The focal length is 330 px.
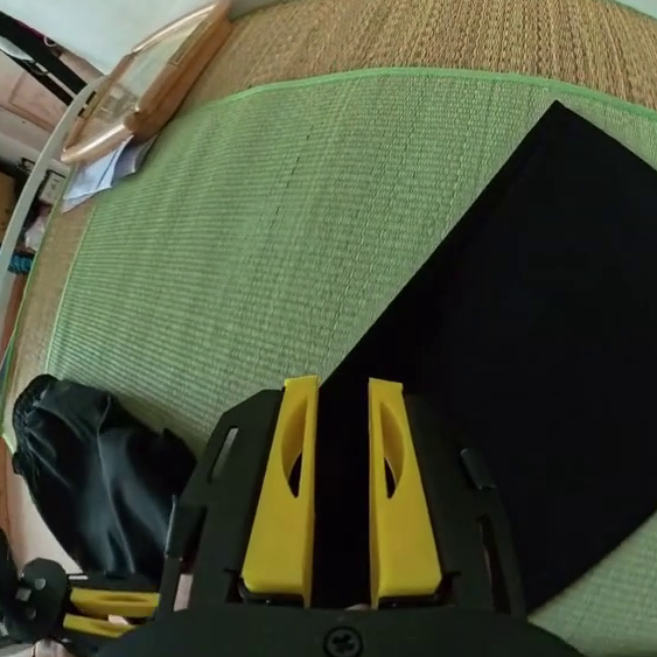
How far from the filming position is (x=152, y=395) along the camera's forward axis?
15.39 inches

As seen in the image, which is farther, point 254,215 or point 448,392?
point 254,215

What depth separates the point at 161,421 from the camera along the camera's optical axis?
375 millimetres

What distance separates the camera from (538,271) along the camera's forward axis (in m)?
0.23

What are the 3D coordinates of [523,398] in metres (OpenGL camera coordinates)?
(0.148, -0.048, -0.218)

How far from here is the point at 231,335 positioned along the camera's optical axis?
0.35 metres

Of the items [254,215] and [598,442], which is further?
[254,215]

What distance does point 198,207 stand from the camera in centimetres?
42.1

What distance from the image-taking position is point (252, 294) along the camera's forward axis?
349 mm

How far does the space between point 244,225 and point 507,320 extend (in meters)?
0.30

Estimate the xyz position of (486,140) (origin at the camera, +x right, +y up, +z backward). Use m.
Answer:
(0.146, 0.188, -0.275)

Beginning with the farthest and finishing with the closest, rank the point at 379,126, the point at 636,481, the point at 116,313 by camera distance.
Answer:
the point at 116,313 → the point at 379,126 → the point at 636,481

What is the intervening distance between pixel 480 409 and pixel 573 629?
216mm

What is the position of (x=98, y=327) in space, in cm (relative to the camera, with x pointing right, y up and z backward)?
(-38.4, 1.8, -48.1)

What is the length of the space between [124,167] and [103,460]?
516 millimetres

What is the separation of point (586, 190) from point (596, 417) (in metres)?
0.19

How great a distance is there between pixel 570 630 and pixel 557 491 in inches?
5.22

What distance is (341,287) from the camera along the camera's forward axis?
0.31 meters

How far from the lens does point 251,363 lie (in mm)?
333

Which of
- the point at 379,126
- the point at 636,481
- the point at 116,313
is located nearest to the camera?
the point at 636,481

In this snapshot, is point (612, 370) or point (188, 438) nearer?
point (612, 370)

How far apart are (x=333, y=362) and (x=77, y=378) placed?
19.38 inches

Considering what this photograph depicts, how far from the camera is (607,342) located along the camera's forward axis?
0.645 feet
